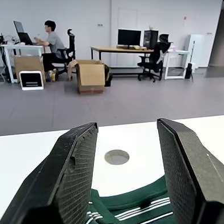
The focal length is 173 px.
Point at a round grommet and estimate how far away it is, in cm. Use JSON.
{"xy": [116, 156], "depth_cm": 38.2}
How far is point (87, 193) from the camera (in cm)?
7.8
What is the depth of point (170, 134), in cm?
7.5
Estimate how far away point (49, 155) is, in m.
0.064
